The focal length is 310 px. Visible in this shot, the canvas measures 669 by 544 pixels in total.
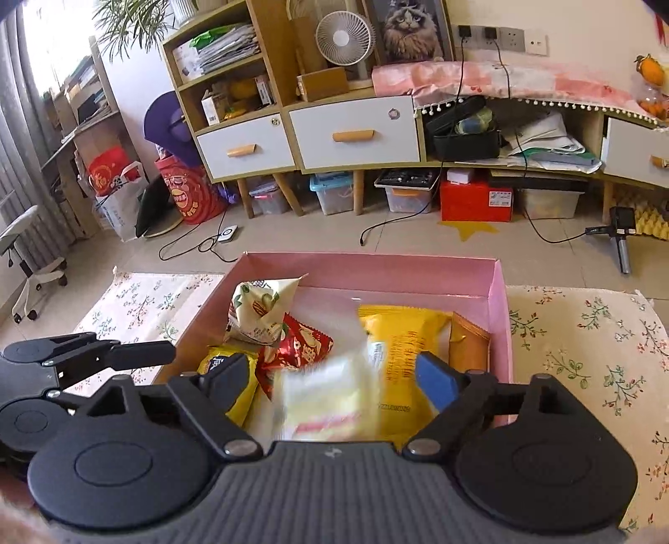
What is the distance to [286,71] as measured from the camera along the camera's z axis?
0.79 metres

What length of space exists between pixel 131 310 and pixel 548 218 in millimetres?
1084

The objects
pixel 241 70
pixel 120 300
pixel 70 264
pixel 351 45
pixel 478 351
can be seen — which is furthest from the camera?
pixel 70 264

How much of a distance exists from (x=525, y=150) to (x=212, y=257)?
1062mm

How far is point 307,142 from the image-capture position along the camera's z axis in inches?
34.28

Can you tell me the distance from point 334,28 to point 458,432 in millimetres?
1009

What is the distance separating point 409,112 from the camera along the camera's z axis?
71.7cm

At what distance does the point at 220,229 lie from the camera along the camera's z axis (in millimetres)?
1188

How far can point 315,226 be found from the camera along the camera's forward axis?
1049mm

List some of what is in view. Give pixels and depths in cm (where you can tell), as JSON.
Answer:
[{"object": "pale yellow-green packet", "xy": [330, 398]}, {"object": "yellow packet", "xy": [408, 339], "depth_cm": 19.6}, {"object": "orange packet", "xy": [466, 339], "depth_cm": 21.2}]

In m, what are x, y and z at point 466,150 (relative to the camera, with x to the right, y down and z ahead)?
(0.362, -0.362, 0.726)

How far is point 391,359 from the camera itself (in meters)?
0.19

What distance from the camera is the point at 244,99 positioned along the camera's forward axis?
953 millimetres

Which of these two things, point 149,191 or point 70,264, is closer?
point 149,191

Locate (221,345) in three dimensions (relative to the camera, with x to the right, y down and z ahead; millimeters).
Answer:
(-99, 54, 262)

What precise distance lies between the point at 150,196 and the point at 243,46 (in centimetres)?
85.1

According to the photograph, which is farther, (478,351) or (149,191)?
(149,191)

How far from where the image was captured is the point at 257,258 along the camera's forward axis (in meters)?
0.31
